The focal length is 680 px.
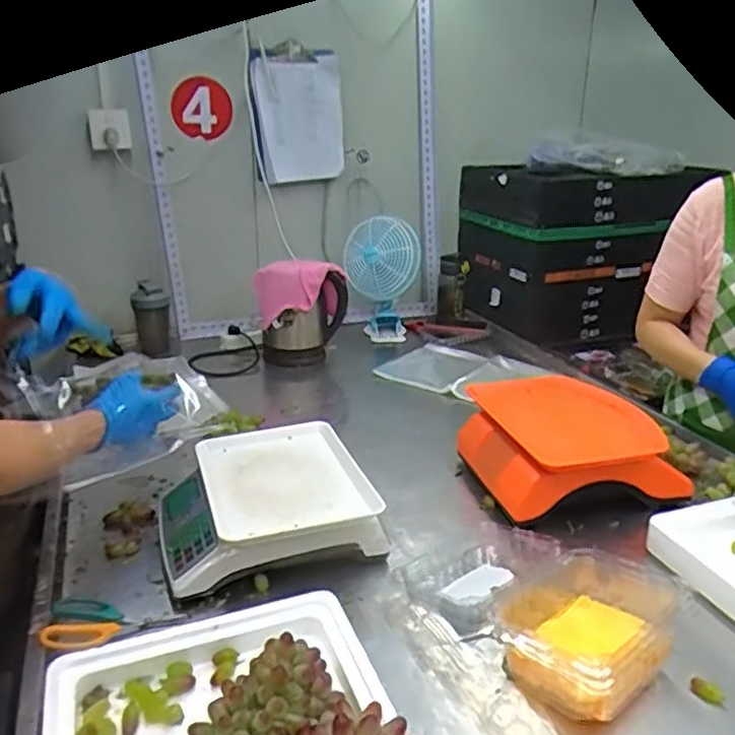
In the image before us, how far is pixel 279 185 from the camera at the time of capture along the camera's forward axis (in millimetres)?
1531

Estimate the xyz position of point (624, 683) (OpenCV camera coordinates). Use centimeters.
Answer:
(24.7, 30.3, 64.8)

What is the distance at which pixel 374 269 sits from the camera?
1.556 metres

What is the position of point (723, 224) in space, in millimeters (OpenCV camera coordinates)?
(588, -236, 1117)

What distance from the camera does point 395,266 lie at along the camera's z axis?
1.568 m

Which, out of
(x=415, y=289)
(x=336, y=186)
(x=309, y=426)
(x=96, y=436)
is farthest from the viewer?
(x=415, y=289)

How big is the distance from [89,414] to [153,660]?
11.86 inches

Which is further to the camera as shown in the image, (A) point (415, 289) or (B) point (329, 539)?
(A) point (415, 289)

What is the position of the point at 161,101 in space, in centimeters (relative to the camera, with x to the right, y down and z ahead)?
(-42.2, -54.7, 138.7)

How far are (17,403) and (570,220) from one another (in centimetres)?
123.7

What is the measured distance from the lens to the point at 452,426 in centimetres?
130.0

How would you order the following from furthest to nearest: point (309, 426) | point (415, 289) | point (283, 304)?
point (415, 289)
point (283, 304)
point (309, 426)

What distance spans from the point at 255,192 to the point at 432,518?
2.888 ft

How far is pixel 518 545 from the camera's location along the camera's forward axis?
0.879 m

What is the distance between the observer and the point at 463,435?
3.683 ft

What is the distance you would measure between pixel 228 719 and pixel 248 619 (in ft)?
0.588

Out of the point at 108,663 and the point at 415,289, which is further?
the point at 415,289

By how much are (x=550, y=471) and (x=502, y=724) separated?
0.348 meters

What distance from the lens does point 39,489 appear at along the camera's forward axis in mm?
788

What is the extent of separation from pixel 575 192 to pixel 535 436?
772 millimetres

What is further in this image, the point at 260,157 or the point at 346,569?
the point at 260,157

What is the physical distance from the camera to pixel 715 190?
110.9 cm

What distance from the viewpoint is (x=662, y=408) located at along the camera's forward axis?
132.0 centimetres
